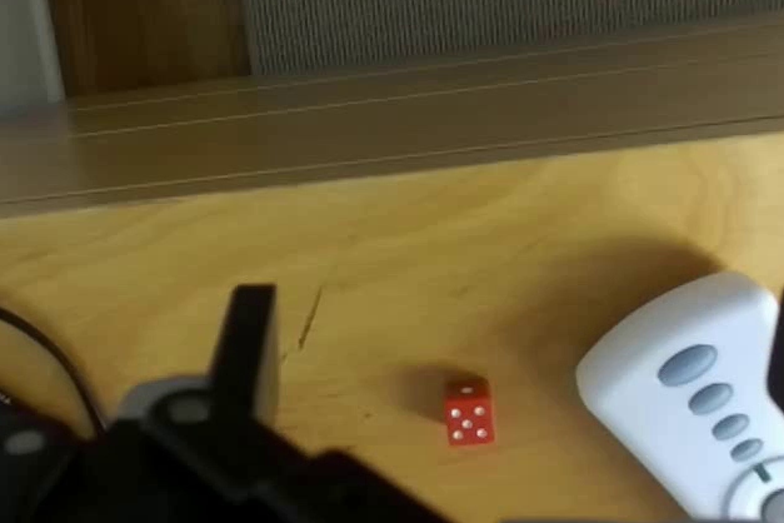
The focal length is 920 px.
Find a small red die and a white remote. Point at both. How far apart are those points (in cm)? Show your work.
Small red die: pixel (468, 398), depth ≈ 28.5 cm
White remote: pixel (673, 369), depth ≈ 25.9 cm
Gap across the image ≈ 5.6 cm
Depth gap = 28.5 − 25.9 = 2.6 cm
Distance = √(gap across the image² + depth gap²) = √(5.6² + 2.6²) = 6.2 cm
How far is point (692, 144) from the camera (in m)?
0.274
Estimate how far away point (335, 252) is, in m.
0.290
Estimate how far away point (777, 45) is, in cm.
56.6
